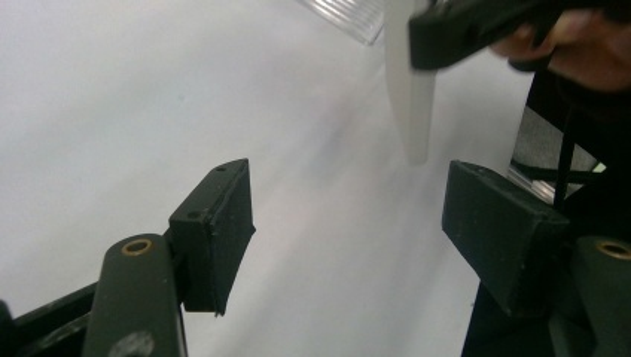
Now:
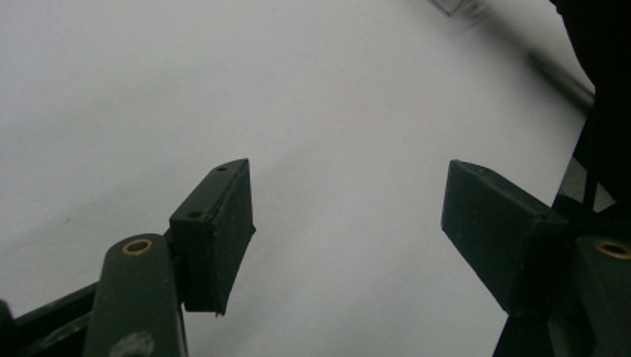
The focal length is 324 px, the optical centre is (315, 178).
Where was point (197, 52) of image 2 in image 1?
[101, 178]
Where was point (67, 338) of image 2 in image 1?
on the gripper
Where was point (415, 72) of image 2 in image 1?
[340, 124]
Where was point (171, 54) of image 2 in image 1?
[74, 189]
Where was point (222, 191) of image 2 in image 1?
on the gripper
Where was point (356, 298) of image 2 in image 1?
out of view
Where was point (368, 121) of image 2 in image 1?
[294, 199]
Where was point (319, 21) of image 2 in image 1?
[231, 96]
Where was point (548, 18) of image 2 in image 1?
hidden
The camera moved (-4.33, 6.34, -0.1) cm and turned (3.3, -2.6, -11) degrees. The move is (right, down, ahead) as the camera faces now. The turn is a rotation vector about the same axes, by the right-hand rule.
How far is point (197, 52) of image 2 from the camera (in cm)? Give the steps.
Match in image 1: (101, 178)
Lens distortion: small
With the camera's turn undone = (101, 178) rotated by (-3.3, 2.6, 11) degrees = (124, 158)
Disparity in y = 158 - 52 = 106 px
Pixels from centre = 158 - 178 = -20 px
Depth = (focal length * move down - pixels from centre * move ahead) / disparity = (324 * 6.34 - (-20) * (-0.1)) / 106 = (2054.16 - 2) / 106 = 2052.16 / 106 = 19.4 cm
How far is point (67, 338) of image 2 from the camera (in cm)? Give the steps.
Match in image 1: it moves with the camera, so can't triangulate
Estimated depth ≈ 5.8 cm
